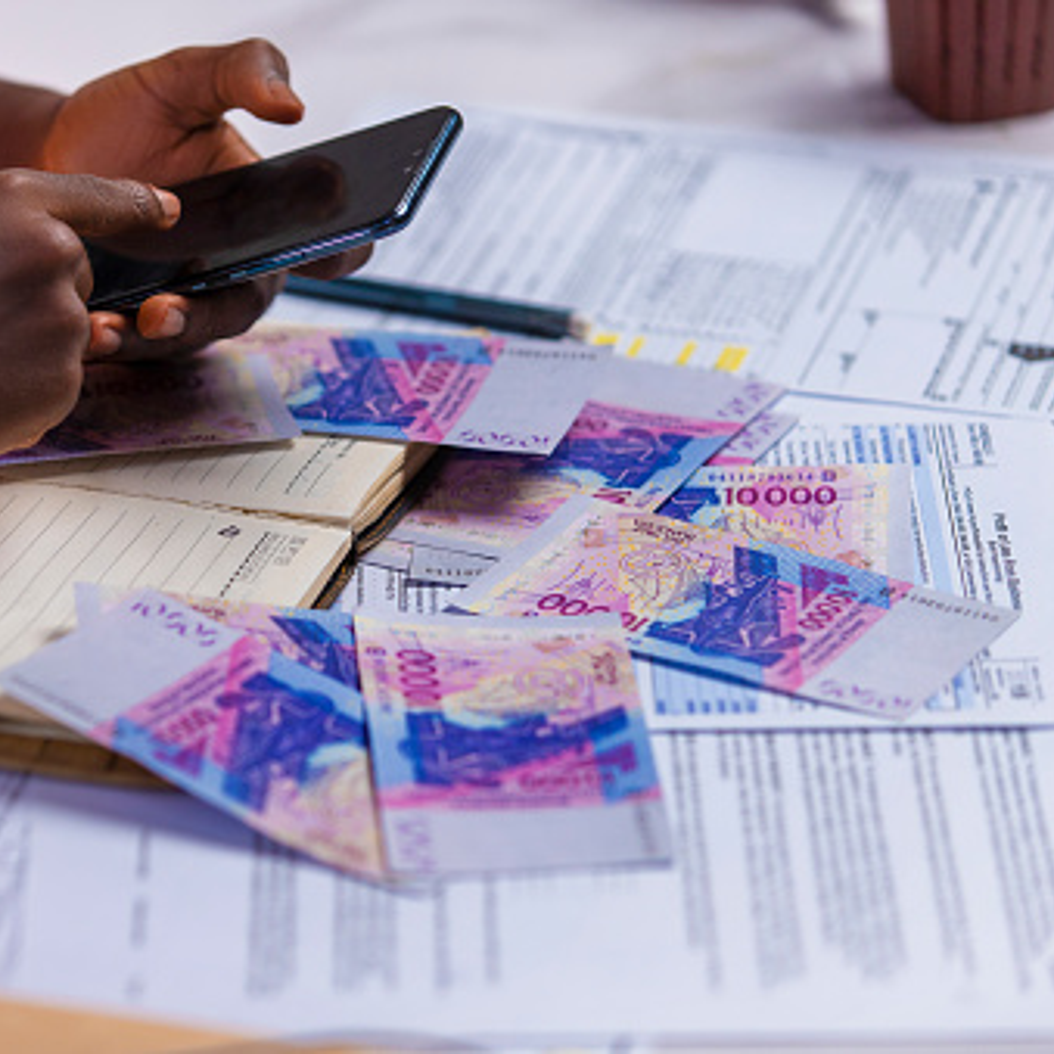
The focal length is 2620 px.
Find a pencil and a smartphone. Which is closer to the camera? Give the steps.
Pencil: pixel (443, 306), depth ≈ 82.7 cm
Smartphone: pixel (278, 212), depth ≈ 74.2 cm
Compare the depths: 74.2 < 82.7
Closer: smartphone
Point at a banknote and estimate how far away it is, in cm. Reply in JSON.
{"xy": [741, 610], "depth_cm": 68.0}
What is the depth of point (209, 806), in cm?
63.0
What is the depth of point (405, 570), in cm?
70.8
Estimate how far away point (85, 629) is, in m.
0.66
